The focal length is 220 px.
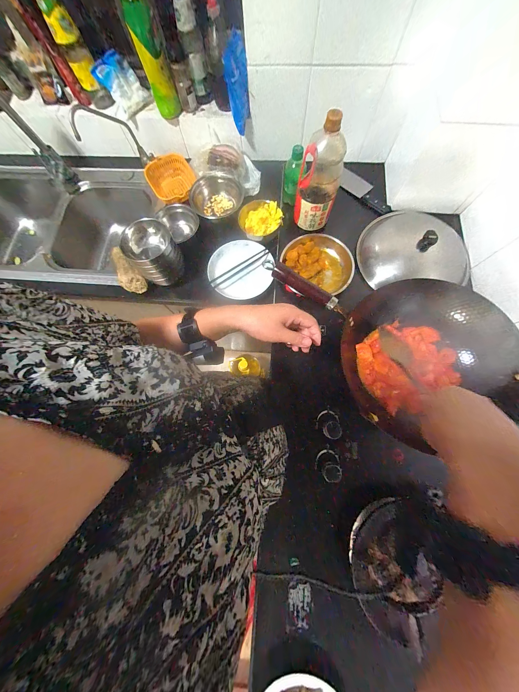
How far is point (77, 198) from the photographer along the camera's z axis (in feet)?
2.88

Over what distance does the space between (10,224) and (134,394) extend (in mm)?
1331

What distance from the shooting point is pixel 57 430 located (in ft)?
0.52

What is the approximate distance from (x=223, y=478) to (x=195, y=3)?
993mm

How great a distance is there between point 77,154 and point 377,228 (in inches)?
44.48

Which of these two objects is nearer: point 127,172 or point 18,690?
point 18,690

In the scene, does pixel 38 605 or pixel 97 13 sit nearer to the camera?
pixel 38 605

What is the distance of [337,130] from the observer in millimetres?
479

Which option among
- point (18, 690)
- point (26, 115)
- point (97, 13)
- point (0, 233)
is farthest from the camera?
point (0, 233)

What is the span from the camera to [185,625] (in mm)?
131

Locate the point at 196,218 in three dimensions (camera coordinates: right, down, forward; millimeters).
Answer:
(-206, -417, 729)

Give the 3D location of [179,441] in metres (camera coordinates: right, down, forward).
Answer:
(-0.077, 0.092, 0.215)

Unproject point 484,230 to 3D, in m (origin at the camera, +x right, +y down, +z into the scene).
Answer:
(0.737, -0.380, 0.731)

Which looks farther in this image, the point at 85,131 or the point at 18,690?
the point at 85,131

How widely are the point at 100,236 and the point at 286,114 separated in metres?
0.90

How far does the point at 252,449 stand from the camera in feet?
1.07

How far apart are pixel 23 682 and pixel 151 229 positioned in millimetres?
681

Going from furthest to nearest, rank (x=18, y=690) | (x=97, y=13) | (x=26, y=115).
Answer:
(x=26, y=115)
(x=97, y=13)
(x=18, y=690)

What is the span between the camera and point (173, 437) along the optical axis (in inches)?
8.42

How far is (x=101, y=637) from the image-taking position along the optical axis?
113 mm

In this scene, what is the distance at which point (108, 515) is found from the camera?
147mm

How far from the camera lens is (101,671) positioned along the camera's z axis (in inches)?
3.99

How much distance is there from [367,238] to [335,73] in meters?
0.42
